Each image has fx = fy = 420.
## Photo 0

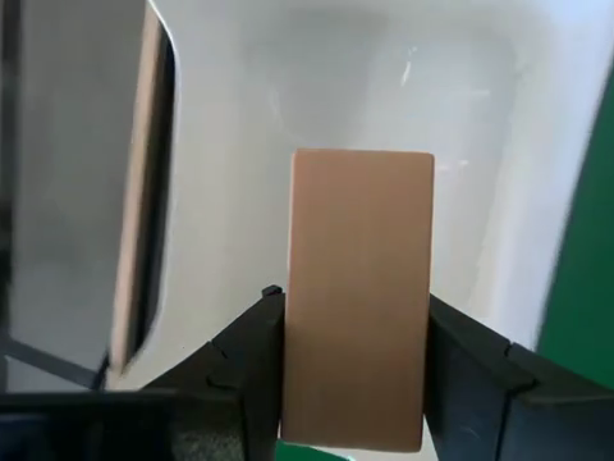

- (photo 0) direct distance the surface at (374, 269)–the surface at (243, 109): 5 in
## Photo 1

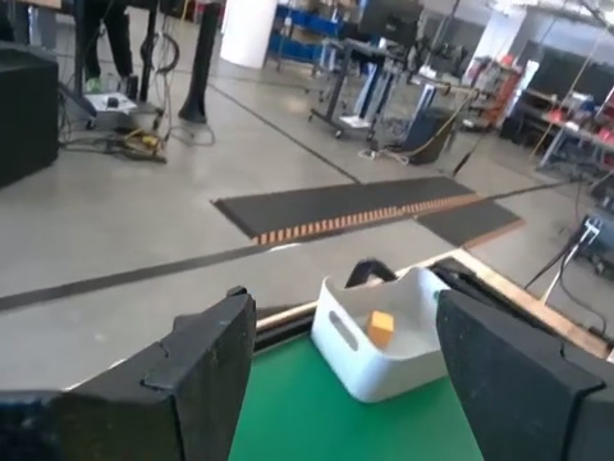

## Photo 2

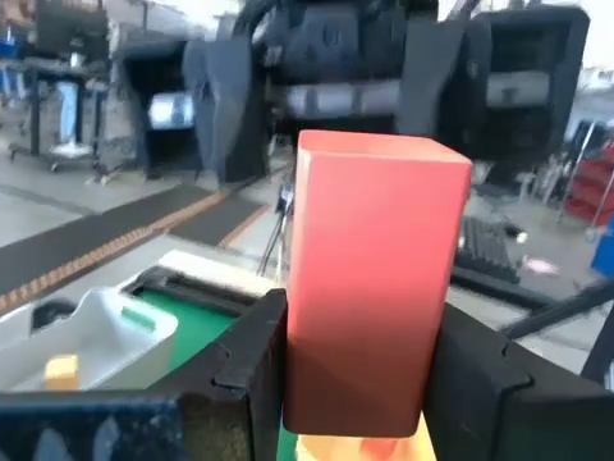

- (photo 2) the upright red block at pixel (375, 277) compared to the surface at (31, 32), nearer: The upright red block at pixel (375, 277)
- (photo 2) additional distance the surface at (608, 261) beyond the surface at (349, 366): 141 in
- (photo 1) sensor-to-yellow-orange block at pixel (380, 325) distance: 21 in
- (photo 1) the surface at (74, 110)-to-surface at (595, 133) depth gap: 71 in
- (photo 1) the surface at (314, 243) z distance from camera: 94 in
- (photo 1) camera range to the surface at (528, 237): 132 in
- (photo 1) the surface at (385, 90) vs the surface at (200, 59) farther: The surface at (385, 90)
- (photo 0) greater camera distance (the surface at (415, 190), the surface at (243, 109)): The surface at (243, 109)
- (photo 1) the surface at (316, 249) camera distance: 92 in
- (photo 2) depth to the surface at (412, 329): 3 in
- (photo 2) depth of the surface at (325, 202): 3 in
